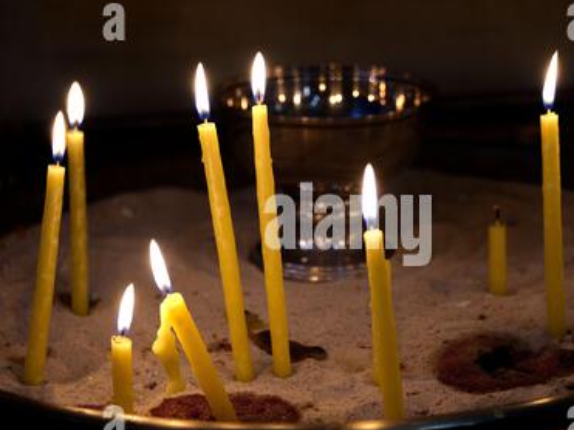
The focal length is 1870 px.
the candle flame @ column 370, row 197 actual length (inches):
1.2
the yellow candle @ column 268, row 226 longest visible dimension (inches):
6.7
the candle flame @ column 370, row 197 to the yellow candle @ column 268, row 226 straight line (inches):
5.0
